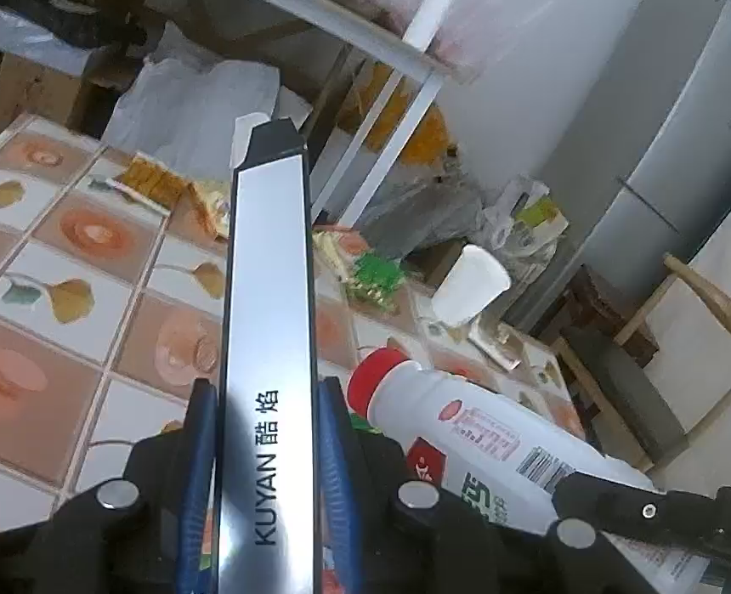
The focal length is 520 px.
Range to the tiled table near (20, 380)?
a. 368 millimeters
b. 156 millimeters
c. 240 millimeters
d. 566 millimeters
c

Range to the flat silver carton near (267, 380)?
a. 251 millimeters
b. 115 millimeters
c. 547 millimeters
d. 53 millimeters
b

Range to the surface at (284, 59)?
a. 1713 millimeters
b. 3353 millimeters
a

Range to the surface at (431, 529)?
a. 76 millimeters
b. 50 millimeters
a

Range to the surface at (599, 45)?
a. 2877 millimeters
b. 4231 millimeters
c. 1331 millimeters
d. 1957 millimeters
d

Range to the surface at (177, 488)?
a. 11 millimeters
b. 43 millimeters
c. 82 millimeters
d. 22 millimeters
c

